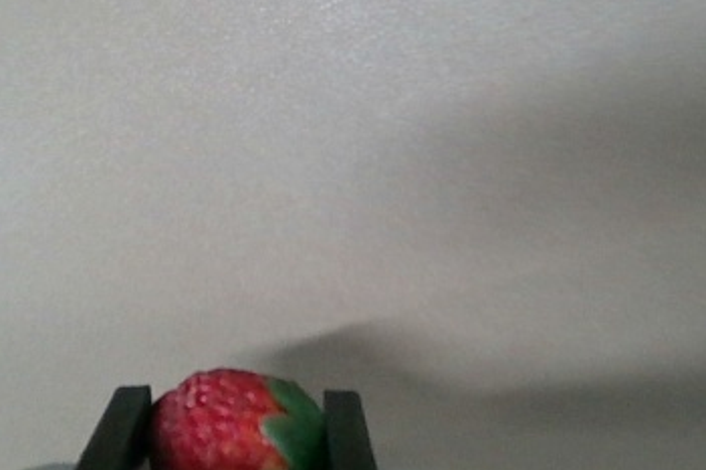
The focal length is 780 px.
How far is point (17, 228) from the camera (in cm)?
20.8
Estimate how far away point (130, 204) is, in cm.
19.3
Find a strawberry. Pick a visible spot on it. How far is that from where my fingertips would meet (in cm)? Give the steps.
Where the fingertips would meet: pixel (242, 434), depth ≈ 16.4 cm
Strawberry: pixel (237, 438), depth ≈ 13.2 cm
Ahead = object depth - fingertip depth = 13.2 - 16.4 = -3.2 cm
Right of the fingertips ≈ 0.1 cm
Down from the fingertips ≈ -1.1 cm
Distance = sqrt(ahead^2 + right^2 + down^2) = sqrt((-3.2)^2 + 0.1^2 + (-1.1)^2) = 3.4 cm
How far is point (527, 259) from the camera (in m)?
0.159
